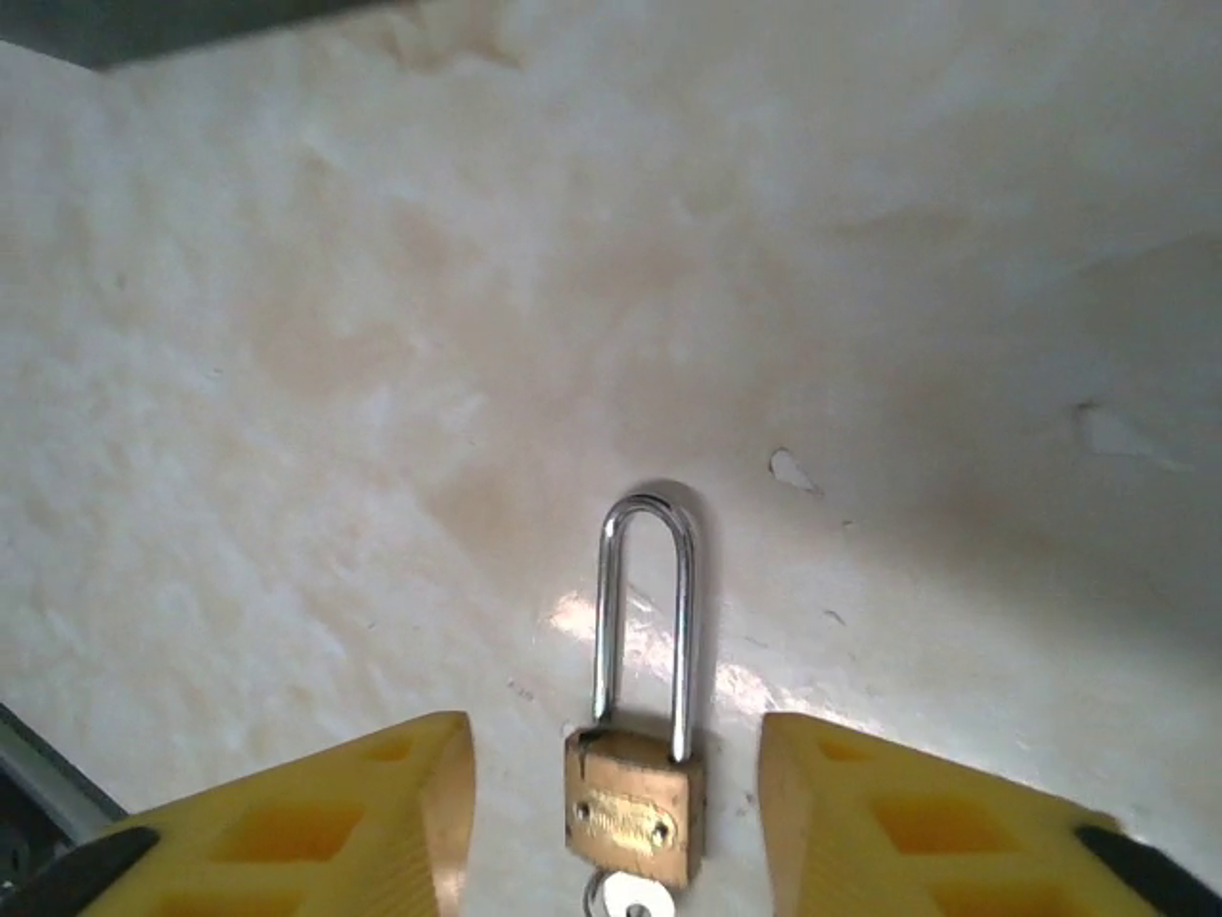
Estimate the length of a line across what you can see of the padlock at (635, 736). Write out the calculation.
True span ≈ 8.0 cm
Opposite edges: (635, 493), (635, 874)
Apparent span = 874 - 493 = 381 px
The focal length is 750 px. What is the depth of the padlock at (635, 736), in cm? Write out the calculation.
Distance = focal length · true span / apparent span = 750 · 8.0 / 381 = 15.7 cm
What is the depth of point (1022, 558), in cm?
12.4
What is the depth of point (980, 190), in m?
0.122
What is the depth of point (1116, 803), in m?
0.121
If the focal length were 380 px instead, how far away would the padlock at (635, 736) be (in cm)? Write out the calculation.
Distance = focal length · true span / apparent span = 380 · 8.0 / 381 = 8.0 cm
